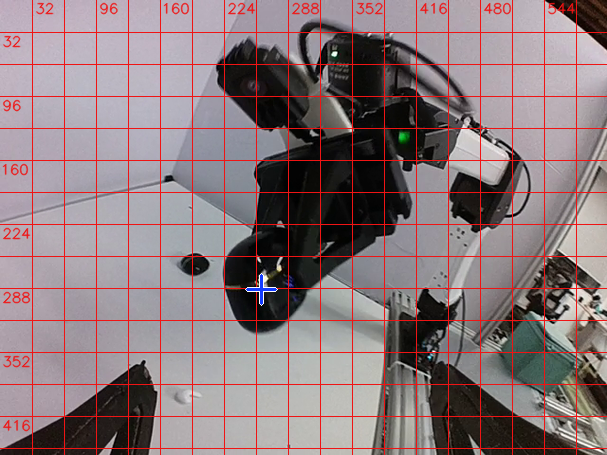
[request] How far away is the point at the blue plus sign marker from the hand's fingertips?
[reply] Approximately 6.5 cm.
